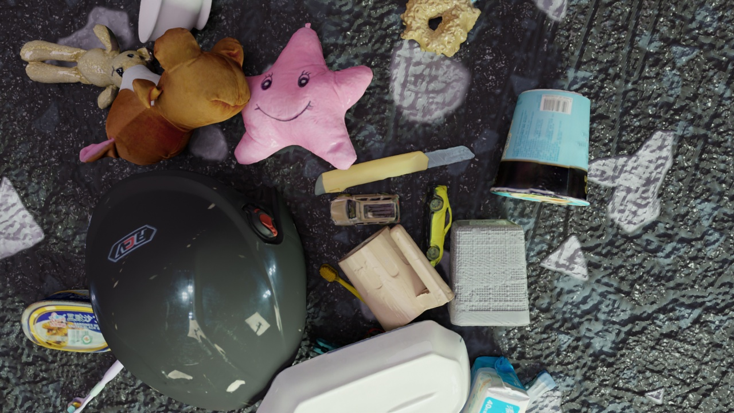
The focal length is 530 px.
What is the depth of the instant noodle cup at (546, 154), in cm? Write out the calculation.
Edges: (541, 89), (542, 202)
Real size ≈ 13.0 cm
Size in the image = √((542 - 541)² + (202 - 89)²) = 113 px
Depth = focal length × real size / size in the image = 530 × 13.0 / 113 = 61.0 cm
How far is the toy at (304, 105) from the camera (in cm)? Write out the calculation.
Edges: (308, 23), (309, 151)
Real size ≈ 15.4 cm
Size in the image = √((309 - 308)² + (151 - 23)²) = 128 px
Depth = focal length × real size / size in the image = 530 × 15.4 / 128 = 63.8 cm
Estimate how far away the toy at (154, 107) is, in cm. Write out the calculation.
Edges: (80, 159), (239, 43)
Real size ≈ 22.8 cm
Size in the image = √((239 - 80)² + (159 - 43)²) = 197 px
Depth = focal length × real size / size in the image = 530 × 22.8 / 197 = 61.3 cm
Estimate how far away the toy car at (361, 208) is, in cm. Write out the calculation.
Edges: (330, 209), (399, 209)
Real size ≈ 8.8 cm
Size in the image = 399 - 330 = 69 px
Depth = focal length × real size / size in the image = 530 × 8.8 / 69 = 67.6 cm
